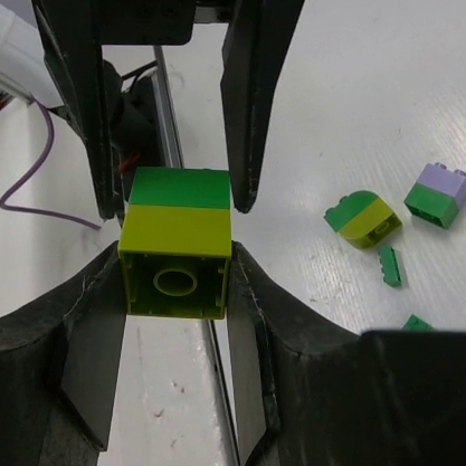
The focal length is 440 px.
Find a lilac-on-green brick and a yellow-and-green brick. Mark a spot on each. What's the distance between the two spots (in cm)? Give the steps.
Lilac-on-green brick: at (454, 183), depth ≈ 34.2 cm
Yellow-and-green brick: at (176, 239), depth ≈ 12.5 cm
Offset in the image plane ≈ 21.1 cm
Depth offset = 34.2 − 12.5 = 21.7 cm
Total distance = √(offset in the image plane² + depth offset²) = √(21.1² + 21.7²) = 30.3 cm
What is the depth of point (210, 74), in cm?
60.1
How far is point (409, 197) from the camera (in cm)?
35.8
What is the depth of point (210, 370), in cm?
44.0
